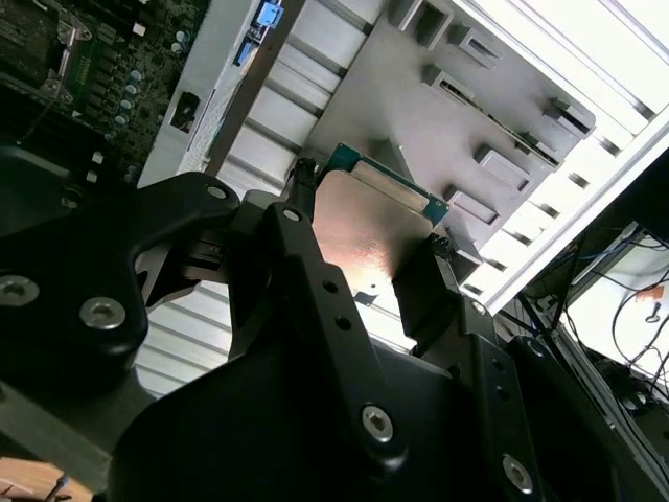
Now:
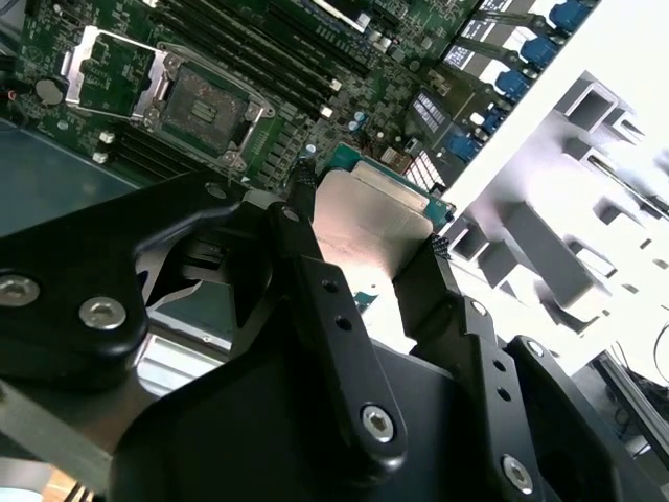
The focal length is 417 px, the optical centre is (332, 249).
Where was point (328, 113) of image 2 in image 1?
[141, 31]
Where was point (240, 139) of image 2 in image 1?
[57, 65]
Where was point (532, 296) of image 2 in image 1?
hidden
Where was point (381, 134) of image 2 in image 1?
hidden
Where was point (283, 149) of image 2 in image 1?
[109, 77]
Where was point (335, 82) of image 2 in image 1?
out of view
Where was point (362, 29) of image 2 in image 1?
out of view
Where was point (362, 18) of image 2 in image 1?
out of view
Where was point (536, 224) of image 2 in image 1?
[393, 159]
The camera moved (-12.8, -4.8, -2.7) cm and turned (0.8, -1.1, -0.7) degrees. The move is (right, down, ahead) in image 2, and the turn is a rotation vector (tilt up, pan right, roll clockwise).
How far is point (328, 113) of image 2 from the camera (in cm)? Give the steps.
In image 1: (141, 31)
Lens distortion: small
Corrected for the turn = (141, 31) rotated by (-0.8, 1.1, 0.7) degrees = (155, 38)
Disparity in x = 155 - 328 = -173 px
Pixels from centre = 155 - 332 = -177 px
Depth = (focal length · move right - pixels from centre · move ahead) / disparity = (417 · (-12.8) - (-177) · (-2.7)) / (-173) = (-5337.6 - 477.9) / (-173) = -5815.5 / (-173) = 33.6 cm
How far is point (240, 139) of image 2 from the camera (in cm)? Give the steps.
In image 1: (57, 65)
Lens distortion: small
Corrected for the turn = (57, 65) rotated by (-0.8, 1.1, 0.7) degrees = (72, 71)
Disparity in x = 72 - 240 = -168 px
Pixels from centre = 72 - 332 = -260 px
Depth = (focal length · move right - pixels from centre · move ahead) / disparity = (417 · (-12.8) - (-260) · (-2.7)) / (-168) = (-5337.6 - 702) / (-168) = -6039.6 / (-168) = 36.0 cm
